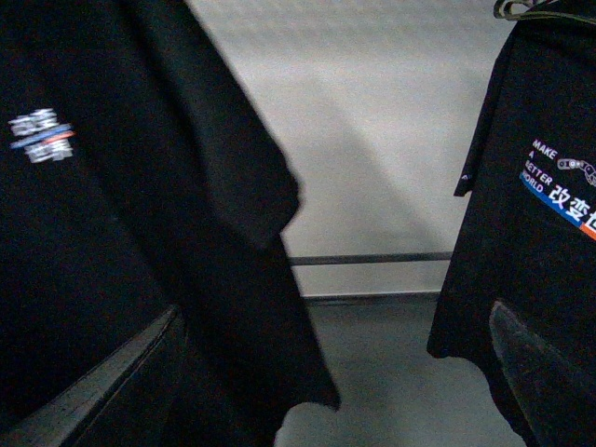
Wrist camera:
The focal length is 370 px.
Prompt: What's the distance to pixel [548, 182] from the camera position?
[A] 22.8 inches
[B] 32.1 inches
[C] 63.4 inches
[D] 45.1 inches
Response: A

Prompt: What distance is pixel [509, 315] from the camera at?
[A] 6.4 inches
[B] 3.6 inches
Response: B

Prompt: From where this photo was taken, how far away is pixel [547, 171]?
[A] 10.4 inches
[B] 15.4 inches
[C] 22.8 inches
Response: C

